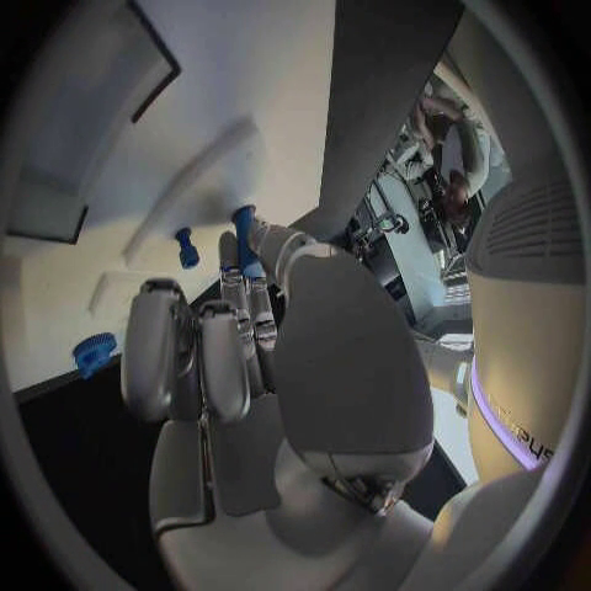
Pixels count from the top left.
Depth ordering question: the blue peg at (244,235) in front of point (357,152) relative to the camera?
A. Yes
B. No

A. Yes

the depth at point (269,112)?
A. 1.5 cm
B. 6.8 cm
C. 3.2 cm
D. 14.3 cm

B. 6.8 cm

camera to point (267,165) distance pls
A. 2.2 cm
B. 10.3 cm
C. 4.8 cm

B. 10.3 cm

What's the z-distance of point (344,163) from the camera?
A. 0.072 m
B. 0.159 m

B. 0.159 m

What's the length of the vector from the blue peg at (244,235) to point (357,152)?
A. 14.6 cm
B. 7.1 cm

A. 14.6 cm

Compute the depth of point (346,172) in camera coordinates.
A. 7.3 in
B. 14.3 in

A. 7.3 in

